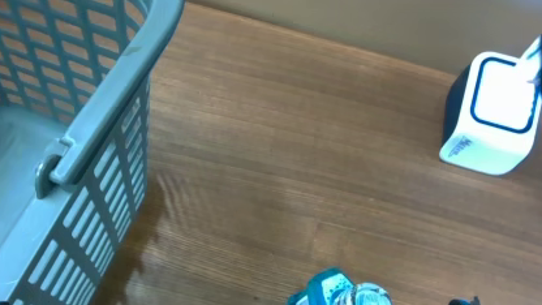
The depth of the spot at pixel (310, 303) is 33.7 centimeters.
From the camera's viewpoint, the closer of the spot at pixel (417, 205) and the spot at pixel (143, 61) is the spot at pixel (143, 61).
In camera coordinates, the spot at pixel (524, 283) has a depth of 49.3 centimeters.
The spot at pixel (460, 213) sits 52.6 centimeters from the camera.
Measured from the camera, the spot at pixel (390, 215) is 51.1 centimeters away.
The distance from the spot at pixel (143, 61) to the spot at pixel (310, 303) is 22.9 centimeters.
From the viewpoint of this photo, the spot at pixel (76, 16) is 33.8 centimeters away.
